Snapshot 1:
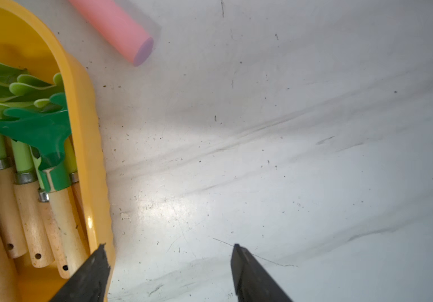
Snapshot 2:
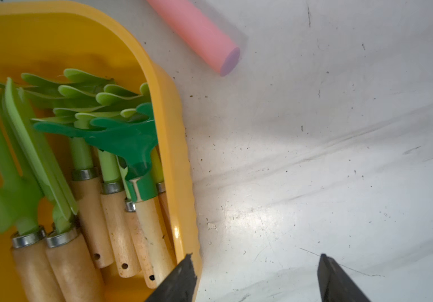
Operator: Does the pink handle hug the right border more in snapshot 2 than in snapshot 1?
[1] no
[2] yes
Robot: [2] yes
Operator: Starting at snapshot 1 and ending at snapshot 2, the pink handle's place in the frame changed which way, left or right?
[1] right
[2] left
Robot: [1] right
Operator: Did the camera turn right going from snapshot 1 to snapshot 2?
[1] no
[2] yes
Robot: [1] no
